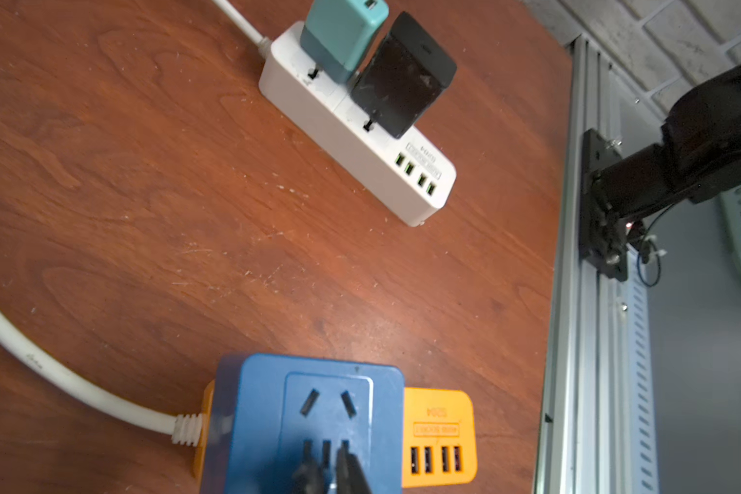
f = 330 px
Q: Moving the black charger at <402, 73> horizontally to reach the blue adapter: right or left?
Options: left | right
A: left
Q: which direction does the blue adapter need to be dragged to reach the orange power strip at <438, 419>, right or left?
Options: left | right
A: right
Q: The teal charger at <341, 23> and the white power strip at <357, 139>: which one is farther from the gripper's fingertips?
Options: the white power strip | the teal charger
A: the teal charger
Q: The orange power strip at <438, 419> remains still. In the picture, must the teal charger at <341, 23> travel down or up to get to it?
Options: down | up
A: down
